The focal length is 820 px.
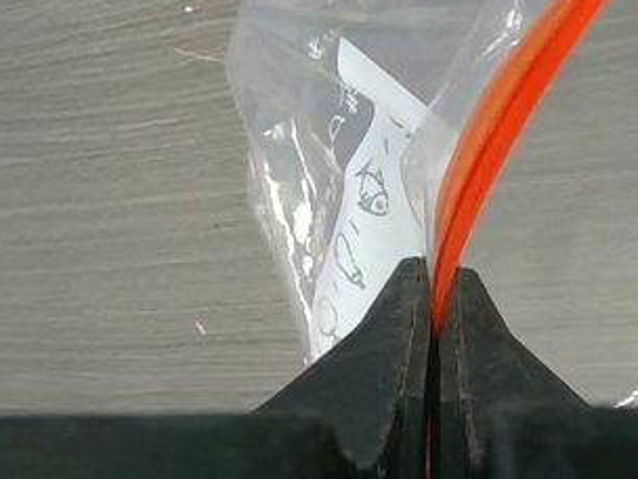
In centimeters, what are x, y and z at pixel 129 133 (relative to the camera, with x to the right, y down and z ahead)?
(-8.8, -5.0, 40.2)

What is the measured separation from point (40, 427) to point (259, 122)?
33.8 centimetres

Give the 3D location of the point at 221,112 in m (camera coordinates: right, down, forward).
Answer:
(-0.043, -0.057, 0.377)

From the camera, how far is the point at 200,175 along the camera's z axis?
1.281 feet

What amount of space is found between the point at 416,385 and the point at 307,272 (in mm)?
284

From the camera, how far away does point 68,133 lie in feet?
1.369

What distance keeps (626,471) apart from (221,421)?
0.056ft

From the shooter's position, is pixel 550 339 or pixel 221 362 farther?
pixel 221 362

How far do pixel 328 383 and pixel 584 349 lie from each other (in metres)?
0.261

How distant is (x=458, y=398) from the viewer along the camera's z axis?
8.6 cm

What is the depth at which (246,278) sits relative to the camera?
39.3 centimetres

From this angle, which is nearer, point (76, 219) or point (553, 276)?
point (553, 276)

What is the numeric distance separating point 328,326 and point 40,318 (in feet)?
0.549

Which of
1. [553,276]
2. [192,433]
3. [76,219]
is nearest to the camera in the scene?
[192,433]

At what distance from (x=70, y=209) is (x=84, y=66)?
0.072 meters

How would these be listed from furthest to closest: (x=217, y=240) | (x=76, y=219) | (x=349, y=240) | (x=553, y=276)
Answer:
(x=76, y=219), (x=217, y=240), (x=349, y=240), (x=553, y=276)

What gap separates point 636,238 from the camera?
0.309 m

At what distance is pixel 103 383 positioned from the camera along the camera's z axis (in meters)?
0.447

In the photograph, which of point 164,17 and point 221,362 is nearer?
point 164,17

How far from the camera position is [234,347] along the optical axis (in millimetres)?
406

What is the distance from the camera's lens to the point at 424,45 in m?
0.337

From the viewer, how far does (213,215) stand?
392 millimetres

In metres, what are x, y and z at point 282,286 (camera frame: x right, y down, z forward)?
(-0.016, 0.021, 0.385)
